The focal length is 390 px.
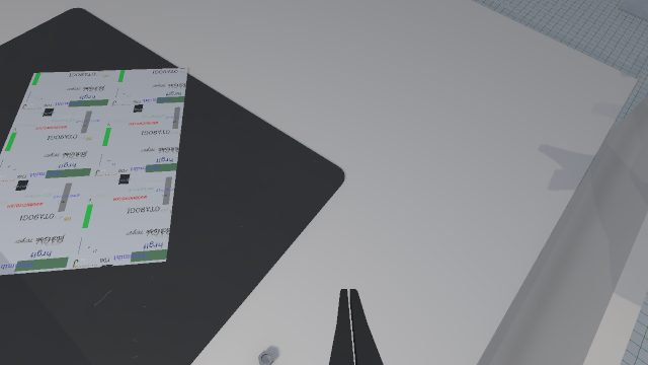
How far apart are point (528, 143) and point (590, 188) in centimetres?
12.7

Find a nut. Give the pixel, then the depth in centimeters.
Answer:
(265, 353), 36.0 centimeters

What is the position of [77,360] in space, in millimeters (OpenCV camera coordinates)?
(-225, 162, 353)

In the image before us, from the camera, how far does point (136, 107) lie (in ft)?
1.70

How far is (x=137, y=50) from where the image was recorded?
0.58 m

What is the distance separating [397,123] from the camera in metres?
0.53

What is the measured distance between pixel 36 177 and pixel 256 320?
313 millimetres

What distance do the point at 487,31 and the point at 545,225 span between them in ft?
1.18

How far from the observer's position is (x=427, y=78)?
22.86 inches

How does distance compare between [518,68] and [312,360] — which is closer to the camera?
[312,360]

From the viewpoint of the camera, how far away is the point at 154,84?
1.778 ft

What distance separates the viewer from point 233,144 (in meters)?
0.49

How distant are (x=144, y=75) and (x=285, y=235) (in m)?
0.32

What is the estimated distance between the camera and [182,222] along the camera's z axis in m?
0.43

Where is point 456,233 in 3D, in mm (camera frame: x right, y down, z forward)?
(152, 59, 444)

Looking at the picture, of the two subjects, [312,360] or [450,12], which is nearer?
[312,360]

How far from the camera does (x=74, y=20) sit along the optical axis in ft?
1.99

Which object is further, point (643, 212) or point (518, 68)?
point (518, 68)
